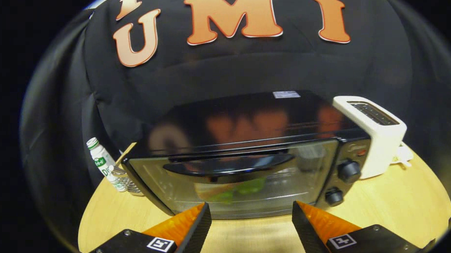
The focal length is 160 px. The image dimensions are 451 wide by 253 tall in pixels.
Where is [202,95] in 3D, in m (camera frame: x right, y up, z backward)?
(-0.091, 0.133, -0.597)

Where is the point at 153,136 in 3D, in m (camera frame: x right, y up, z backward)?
(-0.101, -0.014, -0.205)

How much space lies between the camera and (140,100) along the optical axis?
0.644 meters

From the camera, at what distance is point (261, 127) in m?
0.175

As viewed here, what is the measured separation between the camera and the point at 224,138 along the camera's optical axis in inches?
6.61

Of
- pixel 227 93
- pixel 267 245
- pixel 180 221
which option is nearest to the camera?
pixel 180 221

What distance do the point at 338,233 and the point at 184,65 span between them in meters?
0.631

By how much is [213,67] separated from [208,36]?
136 mm

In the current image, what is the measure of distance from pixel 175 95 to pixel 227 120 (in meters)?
0.469

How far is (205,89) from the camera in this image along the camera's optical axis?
582mm

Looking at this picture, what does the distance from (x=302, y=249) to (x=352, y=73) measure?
0.688m

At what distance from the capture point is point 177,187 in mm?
186

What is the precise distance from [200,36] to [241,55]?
0.170 metres

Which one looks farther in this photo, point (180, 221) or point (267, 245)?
point (267, 245)

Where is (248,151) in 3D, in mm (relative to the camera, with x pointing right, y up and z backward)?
(20, -26, -142)

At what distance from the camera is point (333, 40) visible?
1.348 feet

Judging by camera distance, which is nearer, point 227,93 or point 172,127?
point 172,127

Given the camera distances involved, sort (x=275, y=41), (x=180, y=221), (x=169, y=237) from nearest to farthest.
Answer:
1. (x=169, y=237)
2. (x=180, y=221)
3. (x=275, y=41)

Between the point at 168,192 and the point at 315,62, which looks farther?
the point at 315,62

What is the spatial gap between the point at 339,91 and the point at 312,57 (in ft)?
0.633

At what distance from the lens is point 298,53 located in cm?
46.7

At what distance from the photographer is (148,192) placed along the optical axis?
7.72 inches

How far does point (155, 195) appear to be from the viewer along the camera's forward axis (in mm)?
200
